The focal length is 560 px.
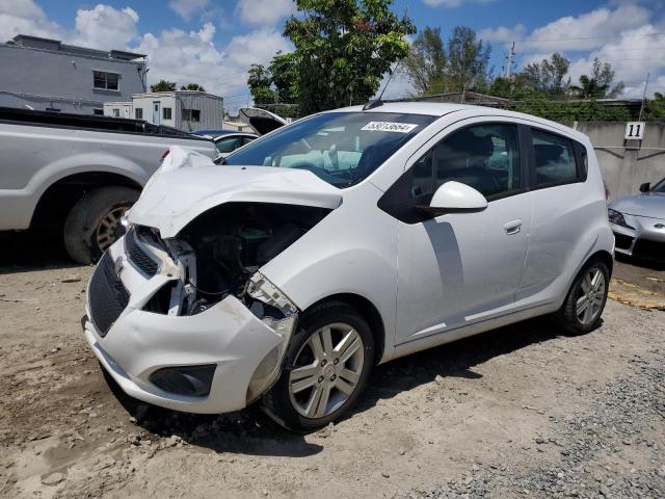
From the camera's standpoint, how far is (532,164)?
4051 millimetres

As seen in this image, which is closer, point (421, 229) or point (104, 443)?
point (104, 443)

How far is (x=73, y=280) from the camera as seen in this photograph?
5148 mm

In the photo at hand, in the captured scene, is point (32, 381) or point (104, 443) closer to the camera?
point (104, 443)

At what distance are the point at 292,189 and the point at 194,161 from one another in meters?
1.28

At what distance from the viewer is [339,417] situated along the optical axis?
309 cm

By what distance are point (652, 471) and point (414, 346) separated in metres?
1.38

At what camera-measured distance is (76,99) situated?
37.8 meters

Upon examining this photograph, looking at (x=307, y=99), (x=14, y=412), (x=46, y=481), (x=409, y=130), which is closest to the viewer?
(x=46, y=481)

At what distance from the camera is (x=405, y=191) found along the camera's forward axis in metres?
3.22

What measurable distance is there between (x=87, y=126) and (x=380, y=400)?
4.61m

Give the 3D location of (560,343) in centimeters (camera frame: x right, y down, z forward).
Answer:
(189, 78, 463)

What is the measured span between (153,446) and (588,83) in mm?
32214

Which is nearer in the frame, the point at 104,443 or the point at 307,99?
the point at 104,443

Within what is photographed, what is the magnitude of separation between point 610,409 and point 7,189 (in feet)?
16.5

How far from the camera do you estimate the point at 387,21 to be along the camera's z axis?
54.0 ft

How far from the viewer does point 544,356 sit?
14.2 feet

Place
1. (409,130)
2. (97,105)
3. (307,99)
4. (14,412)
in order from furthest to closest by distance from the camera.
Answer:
1. (97,105)
2. (307,99)
3. (409,130)
4. (14,412)

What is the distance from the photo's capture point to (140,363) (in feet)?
8.43

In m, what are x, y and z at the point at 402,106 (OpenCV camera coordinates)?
(0.49, -1.00, 3.91)

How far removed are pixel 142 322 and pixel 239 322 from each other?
457 millimetres

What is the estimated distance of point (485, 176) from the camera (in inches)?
147

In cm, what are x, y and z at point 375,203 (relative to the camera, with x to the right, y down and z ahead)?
(24, -26, 308)
